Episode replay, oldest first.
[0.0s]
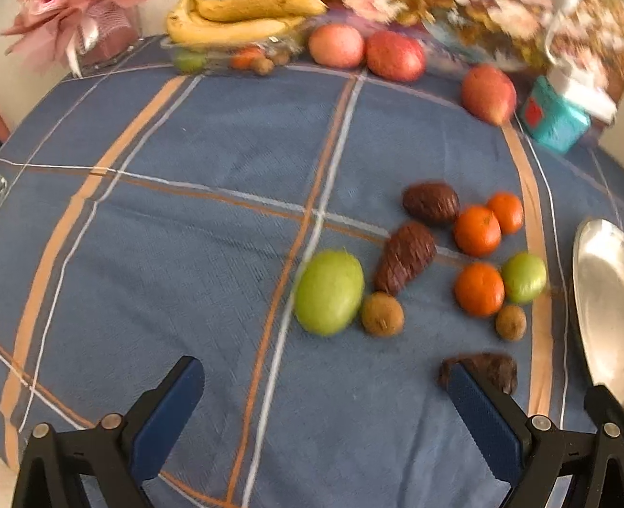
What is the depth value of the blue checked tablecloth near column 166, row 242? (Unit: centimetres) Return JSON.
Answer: {"answer_cm": 19.7}
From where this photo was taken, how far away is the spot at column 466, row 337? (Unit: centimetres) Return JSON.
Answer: {"answer_cm": 17.5}
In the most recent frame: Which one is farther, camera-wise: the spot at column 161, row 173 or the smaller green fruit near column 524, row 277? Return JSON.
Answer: {"answer": "spot at column 161, row 173"}
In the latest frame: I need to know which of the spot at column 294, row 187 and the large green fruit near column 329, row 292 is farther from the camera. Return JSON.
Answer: {"answer": "spot at column 294, row 187"}
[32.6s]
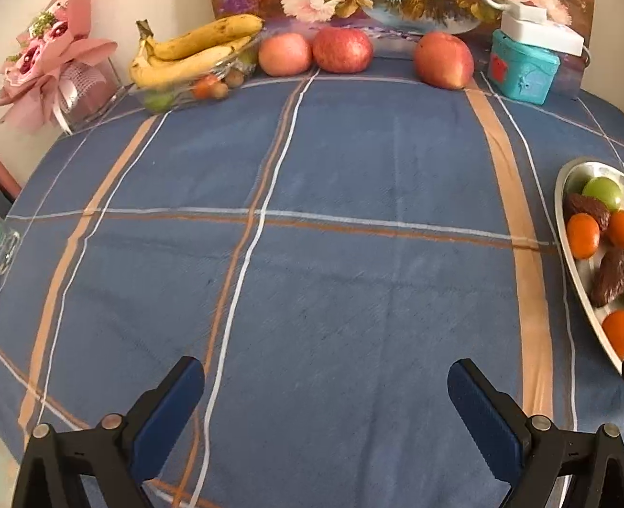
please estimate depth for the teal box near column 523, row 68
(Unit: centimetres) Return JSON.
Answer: {"answer_cm": 22.9}
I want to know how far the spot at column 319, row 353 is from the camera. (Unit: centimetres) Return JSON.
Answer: {"answer_cm": 16.2}
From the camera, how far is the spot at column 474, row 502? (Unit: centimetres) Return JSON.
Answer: {"answer_cm": 10.0}
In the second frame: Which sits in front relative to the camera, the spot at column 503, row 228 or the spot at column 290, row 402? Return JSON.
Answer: {"answer": "spot at column 290, row 402"}
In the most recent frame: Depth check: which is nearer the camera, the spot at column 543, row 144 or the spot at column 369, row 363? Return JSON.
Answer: {"answer": "spot at column 369, row 363"}
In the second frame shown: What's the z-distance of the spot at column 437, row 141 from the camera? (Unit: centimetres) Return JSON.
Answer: {"answer_cm": 23.2}
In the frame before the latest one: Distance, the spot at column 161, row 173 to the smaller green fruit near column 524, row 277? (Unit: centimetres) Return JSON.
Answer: {"answer_cm": 30.0}
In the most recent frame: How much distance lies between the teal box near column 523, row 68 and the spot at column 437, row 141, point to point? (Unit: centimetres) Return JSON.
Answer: {"answer_cm": 18.5}
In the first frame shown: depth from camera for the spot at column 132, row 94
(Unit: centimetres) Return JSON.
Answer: {"answer_cm": 29.6}
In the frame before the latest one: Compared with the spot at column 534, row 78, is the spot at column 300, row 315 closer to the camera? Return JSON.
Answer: {"answer": true}
